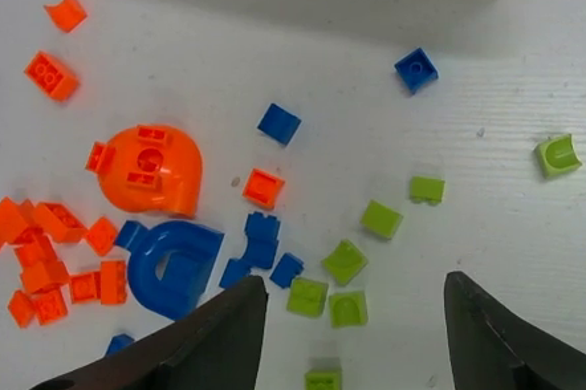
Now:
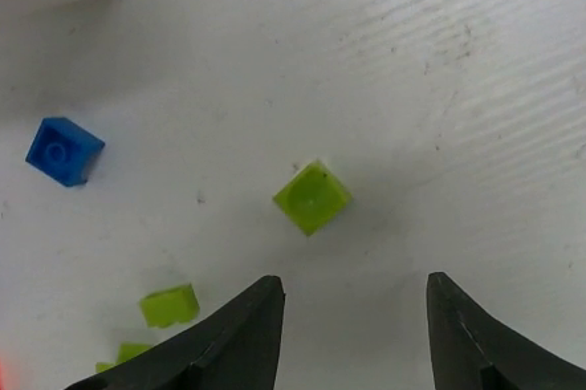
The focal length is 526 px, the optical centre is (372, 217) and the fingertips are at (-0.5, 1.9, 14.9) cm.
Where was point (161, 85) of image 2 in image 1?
[489, 60]
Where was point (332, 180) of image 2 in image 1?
[575, 150]
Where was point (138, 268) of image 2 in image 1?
[415, 159]
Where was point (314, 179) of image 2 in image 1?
[567, 144]
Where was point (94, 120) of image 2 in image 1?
[438, 63]
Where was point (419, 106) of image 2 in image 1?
out of view
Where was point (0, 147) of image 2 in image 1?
[374, 56]
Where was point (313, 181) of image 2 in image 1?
[566, 144]
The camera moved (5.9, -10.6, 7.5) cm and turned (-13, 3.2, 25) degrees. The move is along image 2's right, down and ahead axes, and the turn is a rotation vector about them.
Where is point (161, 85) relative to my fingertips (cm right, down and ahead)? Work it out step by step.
Match in image 1: (489, 60)
Lens distortion: small
Corrected for the turn = (489, 60) rotated by (13, -3.2, -25) degrees = (358, -110)
Parallax in x = 358 - 161 = 197 px
Pixels from centre = 358 - 372 = -14 px
Depth = (focal length × move right - pixels from centre × move ahead) / parallax = (526 × 5.9 - (-14) × 7.5) / 197 = (3103.4 - (-105)) / 197 = 3208.4 / 197 = 16.3 cm
Right of the camera = (x - centre x) × depth / focal length = (161 - 372) × 16.3 / 526 = -6.5 cm
Down from the camera = (y - centre y) × depth / focal length = (85 - 217) × 16.3 / 526 = -4.1 cm
From the fingertips = (right, down, depth) - fingertips = (-6.5, -4.1, 16.3) - (-0.5, 1.9, 14.9) = (-6.0, -6.0, 1.4) cm
Between the fingers? no
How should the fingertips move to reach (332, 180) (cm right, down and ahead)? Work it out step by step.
Match in image 1: (575, 150)
Lens distortion: small
Corrected for the turn = (575, 150) rotated by (13, -3.2, -25) degrees = (480, -51)
Parallax in y = -51 - 180 = -231 px
Pixels from centre = -51 - 217 = -268 px
Depth = (focal length × move down - pixels from centre × move ahead) / parallax = (526 × (-10.6) - (-268) × 7.5) / (-231) = (-5575.6 - (-2010)) / (-231) = -3565.6 / (-231) = 15.4 cm
Right of the camera = (x - centre x) × depth / focal length = (332 - 372) × 15.4 / 526 = -1.2 cm
Down from the camera = (y - centre y) × depth / focal length = (180 - 217) × 15.4 / 526 = -1.1 cm
From the fingertips = (right, down, depth) - fingertips = (-1.2, -1.1, 15.4) - (-0.5, 1.9, 14.9) = (-0.7, -3.0, 0.5) cm
Between the fingers? no
